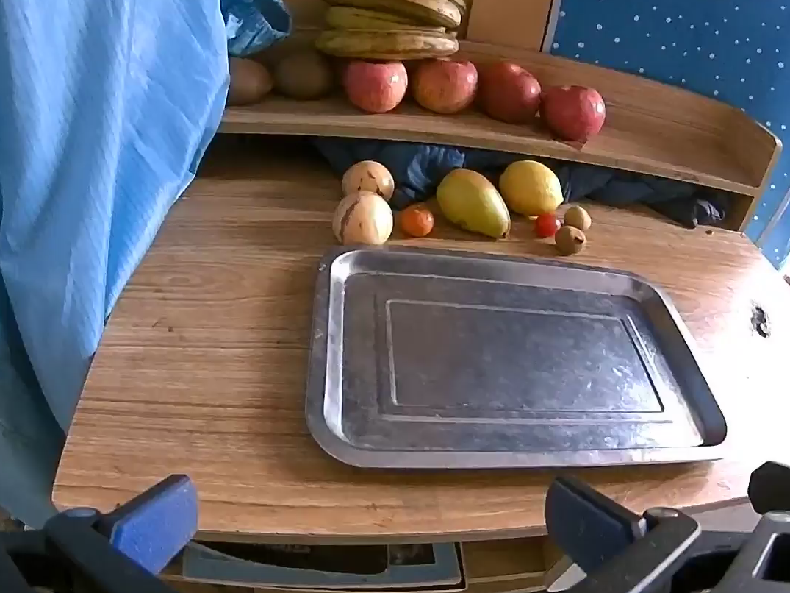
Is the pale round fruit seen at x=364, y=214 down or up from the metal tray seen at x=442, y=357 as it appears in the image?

up

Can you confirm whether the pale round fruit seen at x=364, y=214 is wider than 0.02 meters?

yep

